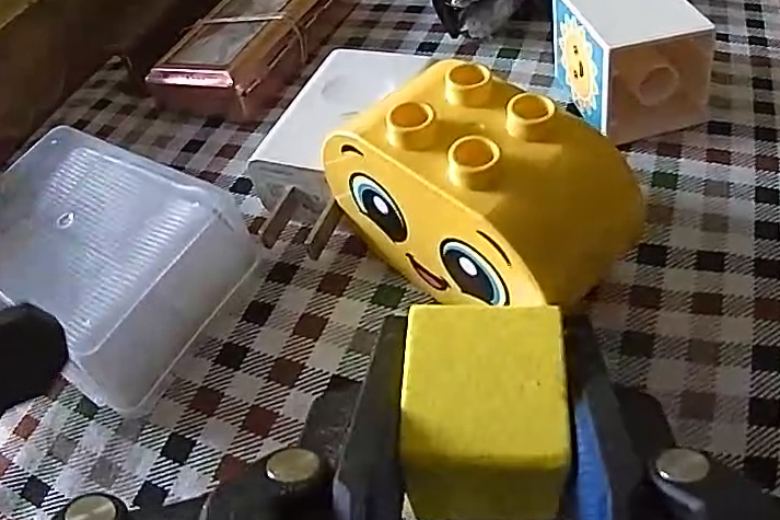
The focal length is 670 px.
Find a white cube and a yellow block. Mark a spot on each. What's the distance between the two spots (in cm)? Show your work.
White cube: at (632, 48), depth: about 15.8 cm
Yellow block: at (486, 379), depth: about 9.5 cm
Gap in the image plane: about 6.9 cm
Depth gap = 15.8 - 9.5 = 6.3 cm
Total distance = sqrt(gap in the image plane^2 + depth gap^2) = sqrt(6.9^2 + 6.3^2) = 9.3 cm
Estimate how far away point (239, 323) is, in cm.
14.2
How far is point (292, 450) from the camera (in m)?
0.080
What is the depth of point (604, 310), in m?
0.137
